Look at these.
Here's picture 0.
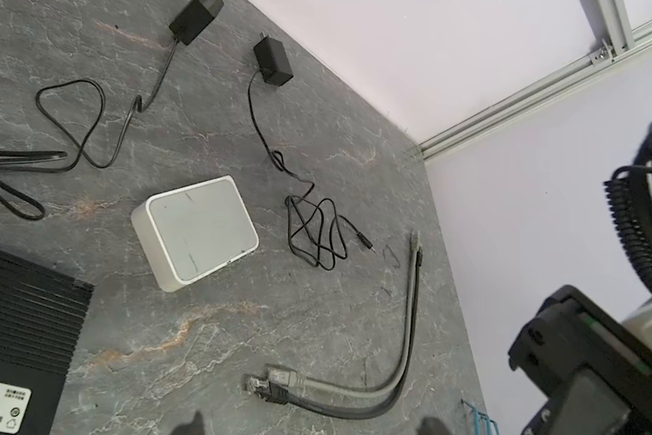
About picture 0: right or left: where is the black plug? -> Left.
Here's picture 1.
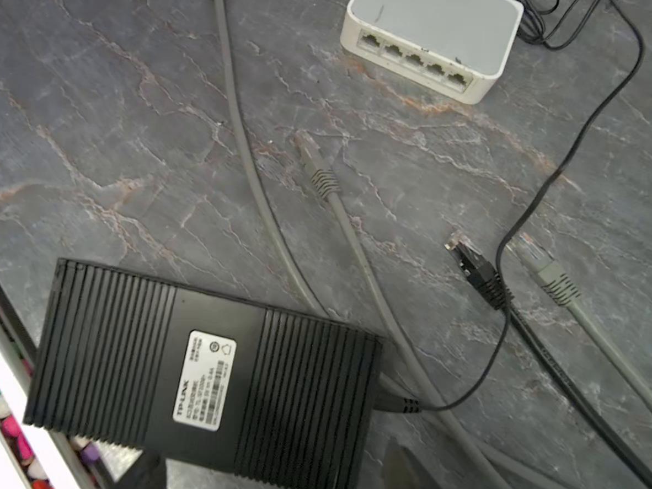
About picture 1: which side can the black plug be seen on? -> Right.
